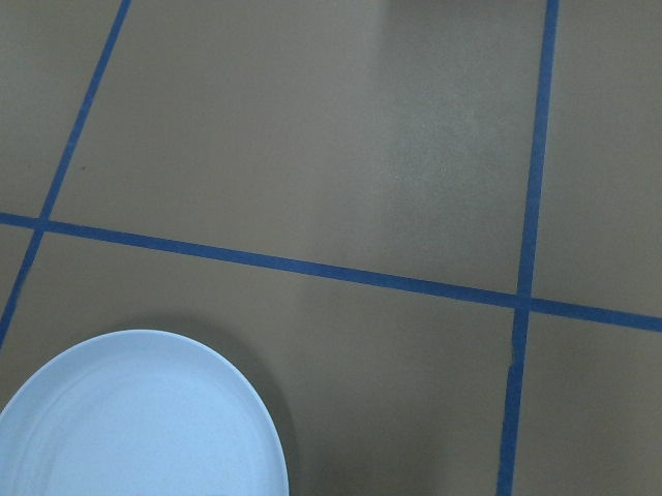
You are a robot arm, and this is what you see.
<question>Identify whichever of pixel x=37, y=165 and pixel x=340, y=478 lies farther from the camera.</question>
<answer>pixel x=37, y=165</answer>
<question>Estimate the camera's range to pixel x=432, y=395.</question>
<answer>33.5 cm</answer>
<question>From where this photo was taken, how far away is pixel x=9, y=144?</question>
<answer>44.1 cm</answer>
